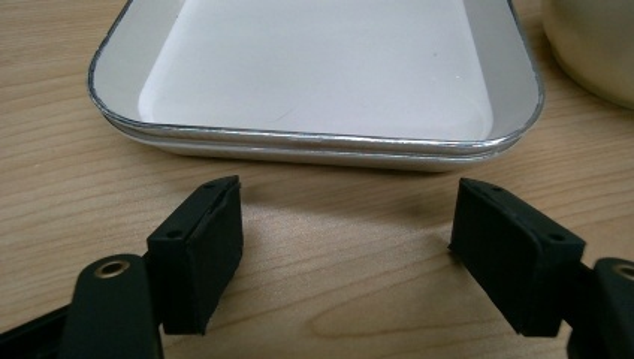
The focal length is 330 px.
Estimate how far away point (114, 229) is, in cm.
10.8
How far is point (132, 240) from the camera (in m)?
0.106
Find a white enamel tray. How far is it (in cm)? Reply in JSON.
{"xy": [391, 84], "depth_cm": 13.3}
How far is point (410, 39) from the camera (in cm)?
14.6
